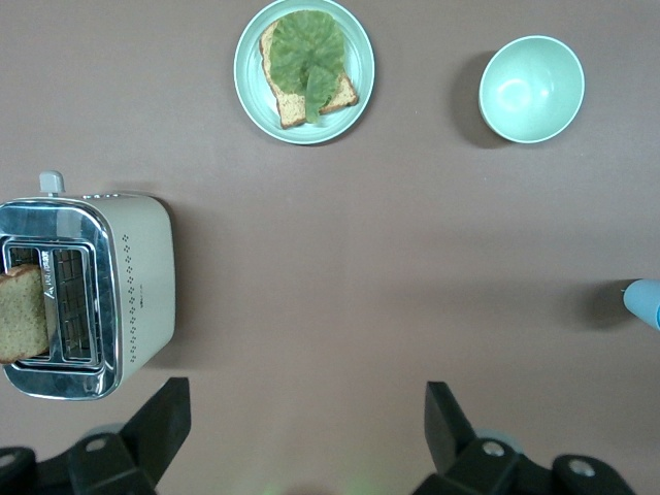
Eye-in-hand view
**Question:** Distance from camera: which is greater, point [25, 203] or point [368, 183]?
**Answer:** Looking at point [25, 203] and point [368, 183], the one further back is point [368, 183].

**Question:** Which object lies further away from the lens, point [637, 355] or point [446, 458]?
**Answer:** As for point [637, 355] and point [446, 458], the farther away is point [637, 355].

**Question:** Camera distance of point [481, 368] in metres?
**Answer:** From the viewpoint of this photo, point [481, 368] is 0.649 m away.

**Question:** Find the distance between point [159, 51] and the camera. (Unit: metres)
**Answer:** Looking through the camera, point [159, 51] is about 0.586 m away.

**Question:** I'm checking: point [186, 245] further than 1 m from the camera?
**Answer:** No.

